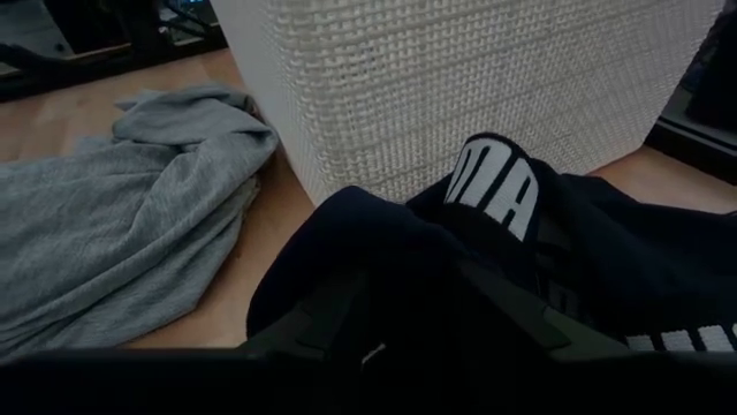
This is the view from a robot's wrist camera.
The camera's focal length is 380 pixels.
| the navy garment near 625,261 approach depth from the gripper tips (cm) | 3 |
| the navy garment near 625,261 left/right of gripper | right |
